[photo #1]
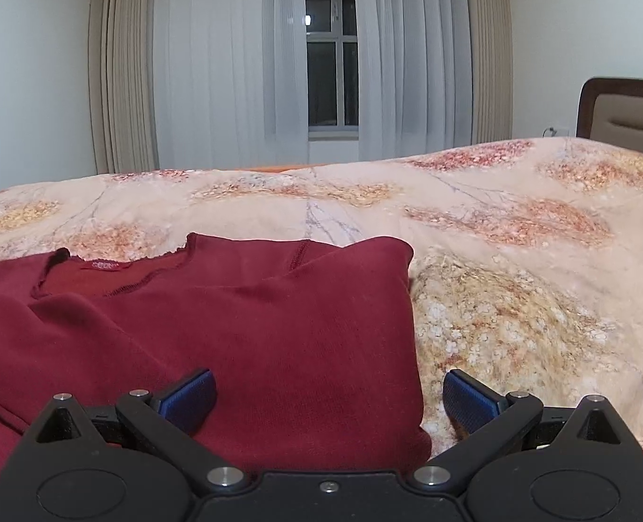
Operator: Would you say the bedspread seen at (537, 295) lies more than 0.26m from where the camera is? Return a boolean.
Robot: False
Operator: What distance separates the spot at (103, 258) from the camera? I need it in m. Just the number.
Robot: 0.30
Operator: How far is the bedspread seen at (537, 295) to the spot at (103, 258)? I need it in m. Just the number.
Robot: 0.37
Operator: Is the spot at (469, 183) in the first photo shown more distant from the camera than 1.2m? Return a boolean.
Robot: False
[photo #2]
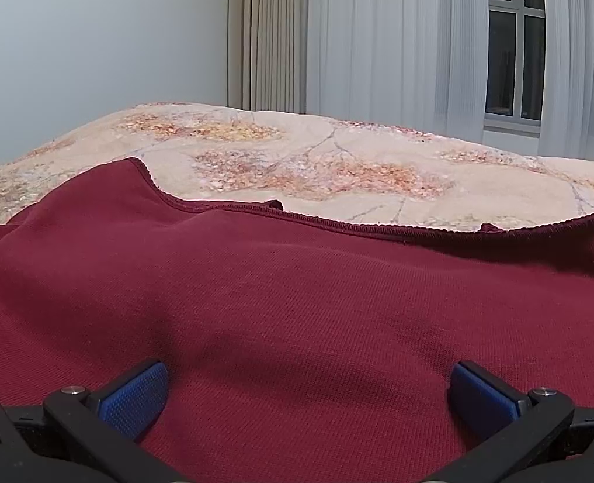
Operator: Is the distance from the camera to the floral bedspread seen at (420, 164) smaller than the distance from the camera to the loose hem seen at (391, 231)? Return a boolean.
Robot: False
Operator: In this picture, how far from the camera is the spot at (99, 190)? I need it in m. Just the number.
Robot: 0.29
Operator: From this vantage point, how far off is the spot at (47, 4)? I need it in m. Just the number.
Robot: 1.39
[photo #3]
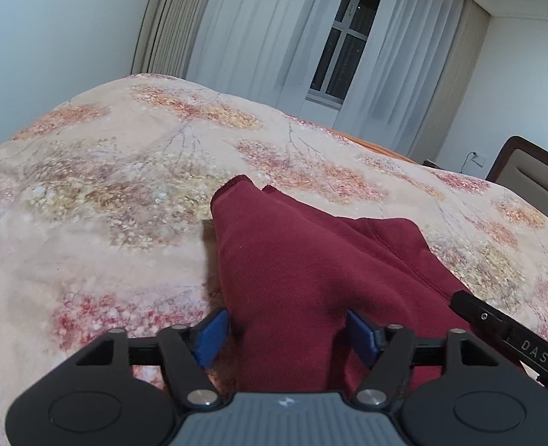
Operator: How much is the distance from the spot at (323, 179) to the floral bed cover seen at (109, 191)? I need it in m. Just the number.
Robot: 0.36
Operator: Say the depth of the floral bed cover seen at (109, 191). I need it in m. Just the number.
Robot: 0.26
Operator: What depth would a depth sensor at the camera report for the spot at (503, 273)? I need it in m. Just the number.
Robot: 0.42
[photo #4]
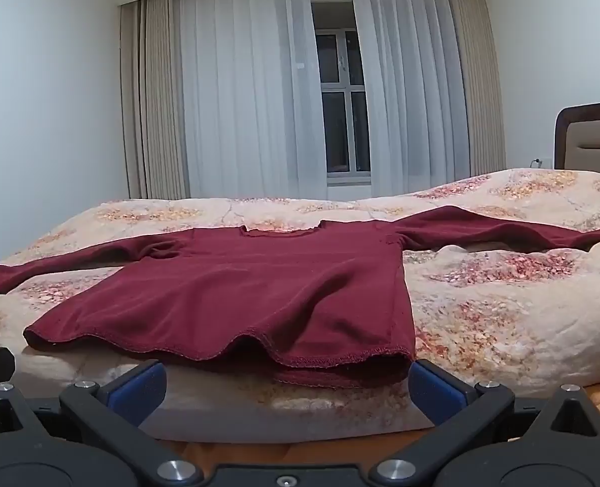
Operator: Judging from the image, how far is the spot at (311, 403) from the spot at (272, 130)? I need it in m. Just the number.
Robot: 2.88
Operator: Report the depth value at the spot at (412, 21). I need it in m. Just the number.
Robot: 2.72
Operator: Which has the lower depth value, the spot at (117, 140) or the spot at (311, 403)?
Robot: spot at (311, 403)
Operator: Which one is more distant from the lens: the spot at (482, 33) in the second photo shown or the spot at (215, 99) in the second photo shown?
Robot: spot at (215, 99) in the second photo shown
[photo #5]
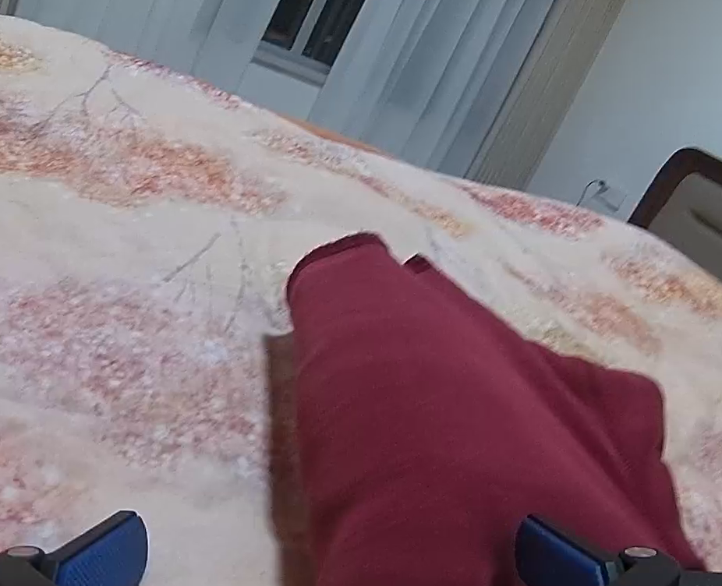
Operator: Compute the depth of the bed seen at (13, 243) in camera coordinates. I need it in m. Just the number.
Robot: 0.26
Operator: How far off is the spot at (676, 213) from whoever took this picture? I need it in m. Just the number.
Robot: 1.88
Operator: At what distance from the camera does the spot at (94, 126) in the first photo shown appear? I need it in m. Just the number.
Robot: 2.15
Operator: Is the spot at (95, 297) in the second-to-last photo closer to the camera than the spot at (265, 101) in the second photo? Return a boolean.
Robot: True
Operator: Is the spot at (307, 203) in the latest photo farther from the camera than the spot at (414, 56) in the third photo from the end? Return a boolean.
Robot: False
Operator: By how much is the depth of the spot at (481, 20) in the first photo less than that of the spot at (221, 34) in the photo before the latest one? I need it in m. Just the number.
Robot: 0.73
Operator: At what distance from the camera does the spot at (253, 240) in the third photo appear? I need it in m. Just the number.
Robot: 0.18
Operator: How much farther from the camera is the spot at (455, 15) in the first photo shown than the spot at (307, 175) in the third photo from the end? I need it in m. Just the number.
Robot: 1.56
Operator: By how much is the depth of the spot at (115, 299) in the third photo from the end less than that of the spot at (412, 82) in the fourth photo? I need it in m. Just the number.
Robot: 2.66
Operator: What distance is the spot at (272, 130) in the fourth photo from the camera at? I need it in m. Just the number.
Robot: 2.93
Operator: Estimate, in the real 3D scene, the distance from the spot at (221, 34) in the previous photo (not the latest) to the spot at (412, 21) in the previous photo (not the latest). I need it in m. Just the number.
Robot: 1.61
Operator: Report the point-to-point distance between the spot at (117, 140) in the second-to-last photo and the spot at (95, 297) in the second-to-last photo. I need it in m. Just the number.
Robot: 2.84
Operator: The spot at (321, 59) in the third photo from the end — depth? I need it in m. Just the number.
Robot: 2.89
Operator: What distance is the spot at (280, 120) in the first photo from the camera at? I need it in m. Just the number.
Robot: 2.36
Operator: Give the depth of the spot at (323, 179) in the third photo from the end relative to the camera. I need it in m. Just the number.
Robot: 0.52
